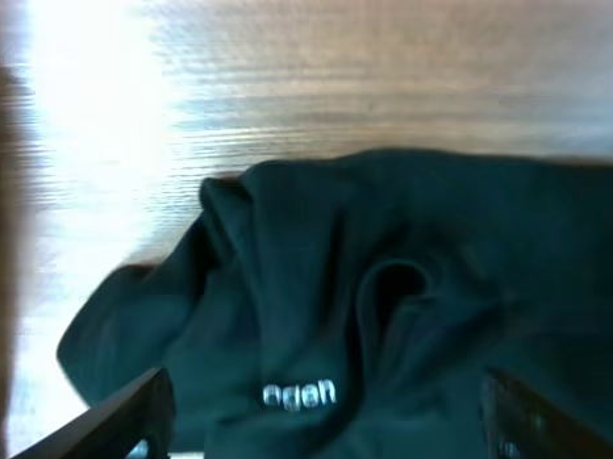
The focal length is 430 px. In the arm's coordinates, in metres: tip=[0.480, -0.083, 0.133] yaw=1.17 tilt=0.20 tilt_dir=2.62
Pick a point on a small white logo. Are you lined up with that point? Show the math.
Small white logo: pixel (311, 395)
Where the gripper would land: (323, 267)
Error right in the picture ≈ -0.005 m
Error up in the picture ≈ -0.049 m
Picture right, in the arm's axes = (cos(yaw), sin(yaw)) = (cos(1.17), sin(1.17)) = (0.390, 0.921)
Picture up, in the arm's axes = (-sin(yaw), cos(yaw)) = (-0.921, 0.390)
Move = error right × picture right + error up × picture up = -0.005 × (0.390, 0.921) + (-0.049) × (-0.921, 0.390) = (0.043, -0.024) m
New position = tip + move = (0.480, -0.083) + (0.043, -0.024) = (0.523, -0.107) m
Length of the move = √(0.043² + (-0.024)²) = 0.049 m
Lined up (within 0.02 m)? 0.049 ≥ 0.02, so no
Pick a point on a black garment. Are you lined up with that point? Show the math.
Black garment: pixel (380, 271)
Where the gripper would land: (323, 267)
Error right in the picture ≈ 0.024 m
Error up in the picture ≈ -0.004 m
Picture right, in the arm's axes = (cos(yaw), sin(yaw)) = (cos(1.17), sin(1.17)) = (0.390, 0.921)
Picture up, in the arm's axes = (-sin(yaw), cos(yaw)) = (-0.921, 0.390)
Move = error right × picture right + error up × picture up = 0.024 × (0.390, 0.921) + (-0.004) × (-0.921, 0.390) = (0.013, 0.021) m
New position = tip + move = (0.480, -0.083) + (0.013, 0.021) = (0.493, -0.062) m
Length of the move = √(0.013² + 0.021²) = 0.025 m
Lined up (within 0.02 m)? 0.025 ≥ 0.02, so no
